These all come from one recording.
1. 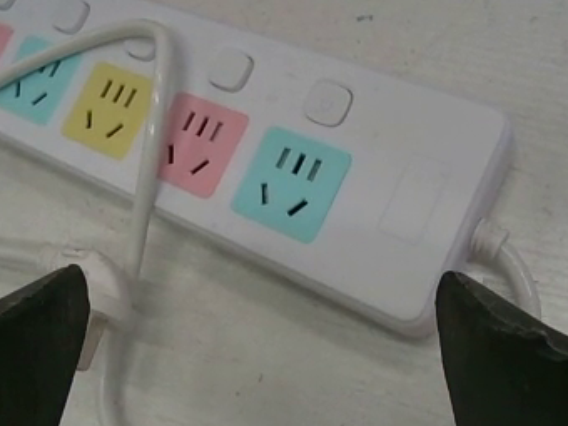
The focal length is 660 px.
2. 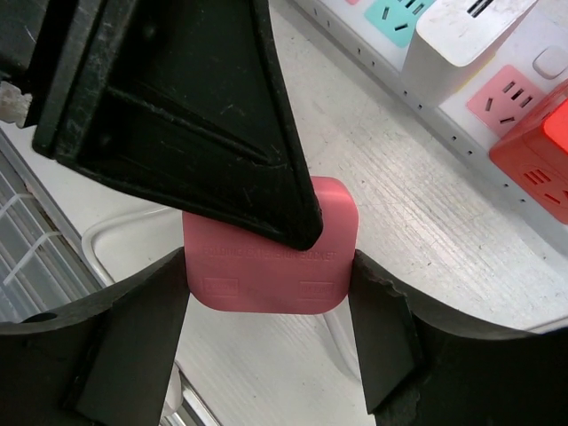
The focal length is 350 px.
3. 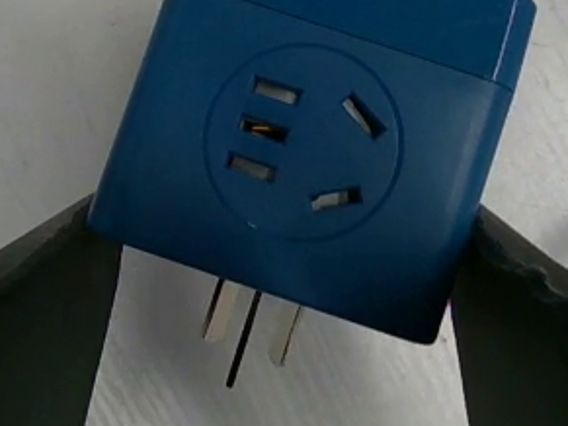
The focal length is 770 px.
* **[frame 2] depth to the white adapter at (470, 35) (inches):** 5.9
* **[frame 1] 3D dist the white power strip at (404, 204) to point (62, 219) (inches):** 6.2
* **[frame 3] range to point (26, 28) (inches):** 8.5
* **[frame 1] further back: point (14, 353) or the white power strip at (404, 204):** white power strip at (404, 204)
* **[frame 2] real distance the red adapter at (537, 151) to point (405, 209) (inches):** 3.6
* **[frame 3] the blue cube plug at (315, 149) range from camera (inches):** 4.6
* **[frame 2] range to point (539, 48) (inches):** 7.7
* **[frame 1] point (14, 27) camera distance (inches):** 11.3
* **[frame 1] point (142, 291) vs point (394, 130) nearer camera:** point (394, 130)
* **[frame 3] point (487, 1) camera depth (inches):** 4.6
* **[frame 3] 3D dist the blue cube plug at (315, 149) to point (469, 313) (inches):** 1.5
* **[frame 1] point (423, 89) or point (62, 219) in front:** point (423, 89)
